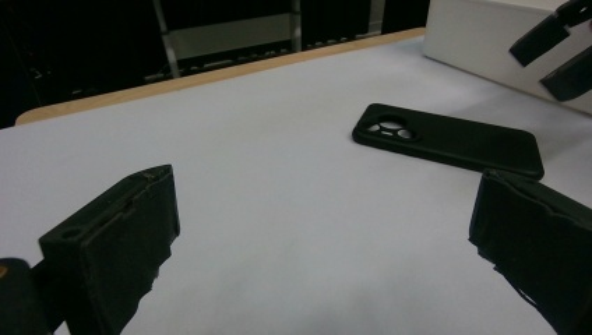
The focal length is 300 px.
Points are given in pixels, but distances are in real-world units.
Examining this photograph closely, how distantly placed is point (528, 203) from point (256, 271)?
154mm

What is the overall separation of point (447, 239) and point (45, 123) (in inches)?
16.79

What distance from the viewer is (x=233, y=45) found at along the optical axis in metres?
1.733

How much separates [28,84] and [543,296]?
1.502 meters

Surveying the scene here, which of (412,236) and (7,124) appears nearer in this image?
(412,236)

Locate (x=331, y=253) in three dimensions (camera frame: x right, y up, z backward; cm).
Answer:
(2.3, -5.6, -20.0)

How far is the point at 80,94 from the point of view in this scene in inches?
67.26

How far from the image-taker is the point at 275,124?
0.331m

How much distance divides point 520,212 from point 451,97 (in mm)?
349

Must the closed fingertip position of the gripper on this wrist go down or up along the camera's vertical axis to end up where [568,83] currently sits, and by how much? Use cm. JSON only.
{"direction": "up", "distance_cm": 6.5}

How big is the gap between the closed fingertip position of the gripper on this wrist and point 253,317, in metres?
0.099

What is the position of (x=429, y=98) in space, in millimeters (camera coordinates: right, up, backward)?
(165, 86, -374)

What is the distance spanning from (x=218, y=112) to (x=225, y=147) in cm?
7.7

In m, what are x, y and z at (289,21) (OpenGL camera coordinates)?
(-0.038, 0.874, -1.802)

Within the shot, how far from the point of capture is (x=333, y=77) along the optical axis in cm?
43.4

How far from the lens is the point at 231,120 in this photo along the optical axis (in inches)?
13.42

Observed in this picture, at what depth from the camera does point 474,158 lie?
0.264 m

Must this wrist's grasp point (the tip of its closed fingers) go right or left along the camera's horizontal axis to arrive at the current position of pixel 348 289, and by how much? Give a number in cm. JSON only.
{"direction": "right", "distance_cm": 2.2}

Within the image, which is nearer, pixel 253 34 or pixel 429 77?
pixel 429 77

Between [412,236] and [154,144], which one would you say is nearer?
[412,236]

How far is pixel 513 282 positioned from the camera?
0.255 feet

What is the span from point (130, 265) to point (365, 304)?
0.461ft

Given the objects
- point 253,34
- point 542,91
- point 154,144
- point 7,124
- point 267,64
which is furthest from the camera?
point 253,34

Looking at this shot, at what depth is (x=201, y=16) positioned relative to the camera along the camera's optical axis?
158.8 cm

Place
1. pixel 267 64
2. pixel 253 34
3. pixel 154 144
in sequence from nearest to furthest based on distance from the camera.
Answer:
pixel 154 144, pixel 267 64, pixel 253 34

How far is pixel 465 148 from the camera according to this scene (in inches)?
10.84

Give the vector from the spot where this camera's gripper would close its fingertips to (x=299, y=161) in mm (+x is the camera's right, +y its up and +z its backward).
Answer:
(-6, 14, -166)
